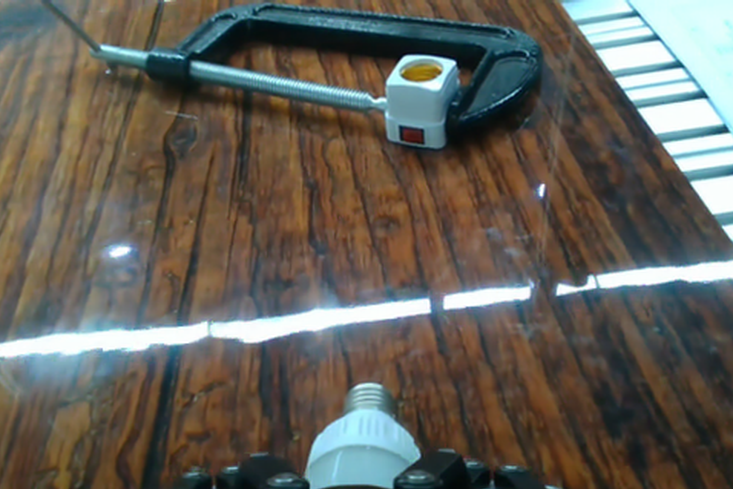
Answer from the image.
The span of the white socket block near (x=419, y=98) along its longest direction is 6.1 centimeters.
